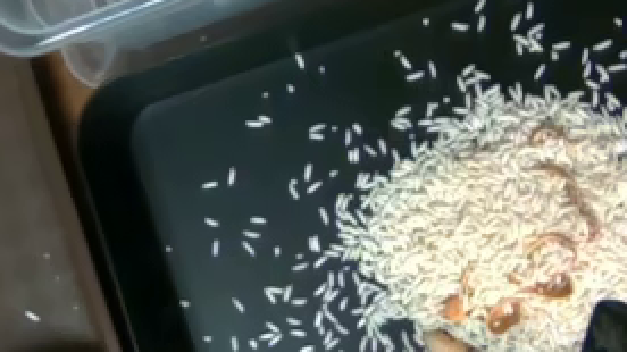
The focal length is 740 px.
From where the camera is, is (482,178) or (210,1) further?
(482,178)

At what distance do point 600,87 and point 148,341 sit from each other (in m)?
0.202

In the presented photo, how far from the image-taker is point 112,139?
299 mm

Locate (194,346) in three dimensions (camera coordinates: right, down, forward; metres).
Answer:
(-0.051, 0.070, 0.312)

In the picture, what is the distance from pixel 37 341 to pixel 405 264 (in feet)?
0.522

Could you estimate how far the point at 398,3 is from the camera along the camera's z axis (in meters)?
0.298

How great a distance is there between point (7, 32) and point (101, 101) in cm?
8.3

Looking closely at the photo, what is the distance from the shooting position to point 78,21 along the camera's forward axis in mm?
214

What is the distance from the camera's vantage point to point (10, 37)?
20.9cm

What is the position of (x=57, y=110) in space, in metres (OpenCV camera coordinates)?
(-0.112, -0.028, 0.309)

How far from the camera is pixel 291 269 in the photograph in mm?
308

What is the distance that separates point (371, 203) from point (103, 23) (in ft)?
0.443

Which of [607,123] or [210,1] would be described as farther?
[607,123]

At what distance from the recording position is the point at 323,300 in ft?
1.010

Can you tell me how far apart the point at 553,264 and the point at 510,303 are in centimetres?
2.2

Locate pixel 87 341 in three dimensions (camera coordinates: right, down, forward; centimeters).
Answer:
(-9.7, 7.1, 31.3)

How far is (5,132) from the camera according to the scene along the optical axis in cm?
31.0

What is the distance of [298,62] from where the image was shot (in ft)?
0.996

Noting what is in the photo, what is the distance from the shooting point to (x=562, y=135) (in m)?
0.301

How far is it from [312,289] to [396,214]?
0.045 m
